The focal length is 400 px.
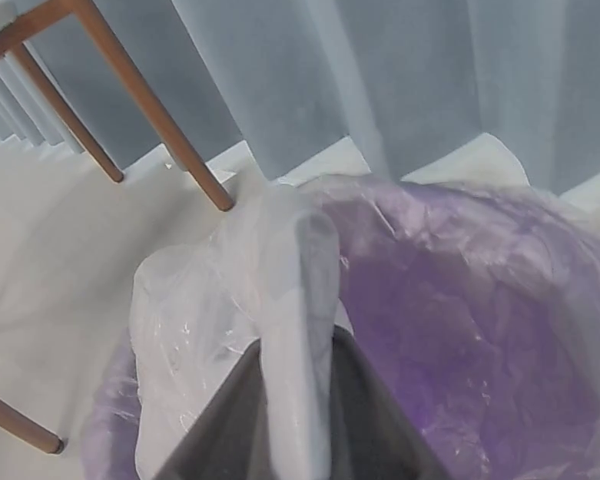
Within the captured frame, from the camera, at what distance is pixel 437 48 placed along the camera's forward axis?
0.37 m

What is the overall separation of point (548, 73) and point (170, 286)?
32.2 cm

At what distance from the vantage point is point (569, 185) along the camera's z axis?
367mm

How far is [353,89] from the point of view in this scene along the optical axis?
0.38 meters

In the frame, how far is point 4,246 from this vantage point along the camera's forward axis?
2.734 ft

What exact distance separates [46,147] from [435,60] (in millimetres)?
1233

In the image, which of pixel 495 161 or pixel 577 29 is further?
pixel 495 161

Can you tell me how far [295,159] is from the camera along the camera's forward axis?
22.39 inches

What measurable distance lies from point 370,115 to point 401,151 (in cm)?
6.9

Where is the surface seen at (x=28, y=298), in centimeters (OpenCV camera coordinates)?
(-50.6, 13.4, 67.7)

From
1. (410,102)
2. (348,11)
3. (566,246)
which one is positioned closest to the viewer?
(566,246)

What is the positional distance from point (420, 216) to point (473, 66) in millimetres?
310

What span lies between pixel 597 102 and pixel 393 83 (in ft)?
0.66

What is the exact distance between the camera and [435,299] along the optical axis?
202 mm

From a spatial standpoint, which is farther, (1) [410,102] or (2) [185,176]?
(2) [185,176]

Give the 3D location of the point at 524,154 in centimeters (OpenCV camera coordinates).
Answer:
(24.8, -8.4, 39.5)

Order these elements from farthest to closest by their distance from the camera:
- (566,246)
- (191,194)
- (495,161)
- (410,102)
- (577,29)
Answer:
1. (191,194)
2. (495,161)
3. (410,102)
4. (577,29)
5. (566,246)

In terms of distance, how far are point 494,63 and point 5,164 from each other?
4.950 ft

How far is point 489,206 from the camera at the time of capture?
17.4 centimetres

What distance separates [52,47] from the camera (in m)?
0.58

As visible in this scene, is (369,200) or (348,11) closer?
(369,200)

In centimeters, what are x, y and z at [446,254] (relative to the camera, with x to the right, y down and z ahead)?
(6.9, 0.9, 18.3)

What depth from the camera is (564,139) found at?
316mm
